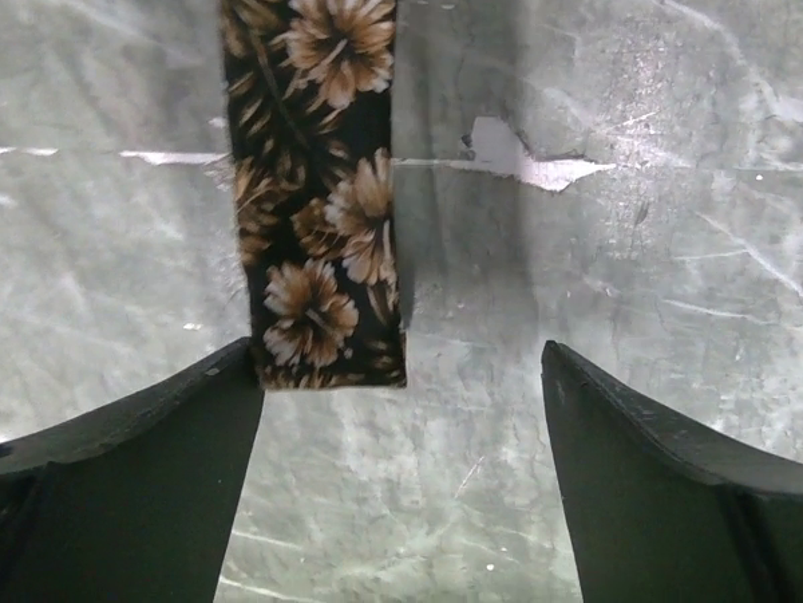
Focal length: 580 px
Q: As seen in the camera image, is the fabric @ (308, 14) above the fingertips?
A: yes
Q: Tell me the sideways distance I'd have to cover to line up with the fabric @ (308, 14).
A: 1.7 cm to the left
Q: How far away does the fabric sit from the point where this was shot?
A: 10.9 cm
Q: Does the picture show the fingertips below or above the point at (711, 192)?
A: below
